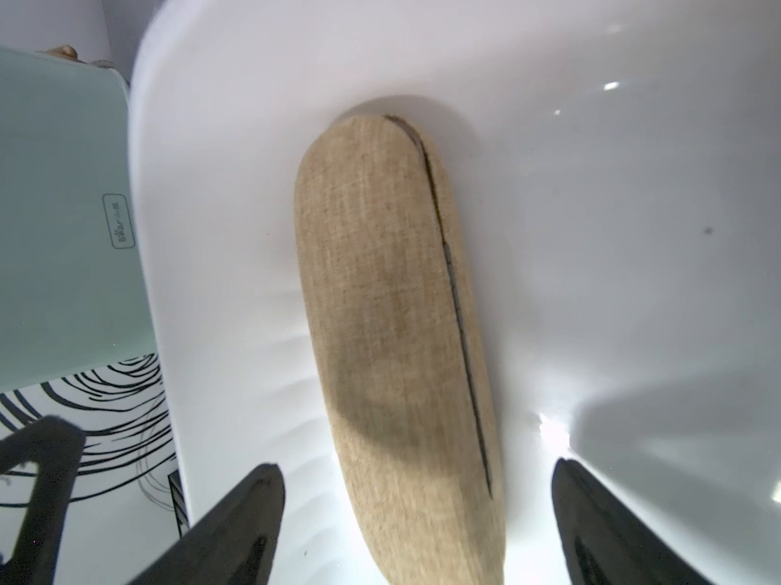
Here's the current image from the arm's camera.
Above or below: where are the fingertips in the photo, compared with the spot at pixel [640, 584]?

In the photo, the fingertips are above the spot at pixel [640, 584].

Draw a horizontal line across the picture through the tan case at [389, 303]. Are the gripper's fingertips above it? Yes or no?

No.

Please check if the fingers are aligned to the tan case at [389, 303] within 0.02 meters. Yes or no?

No

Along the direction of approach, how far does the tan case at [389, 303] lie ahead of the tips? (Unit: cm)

Counting only the direction the gripper points, the tan case at [389, 303] is ahead of the jaw tips by 2.3 centimeters.

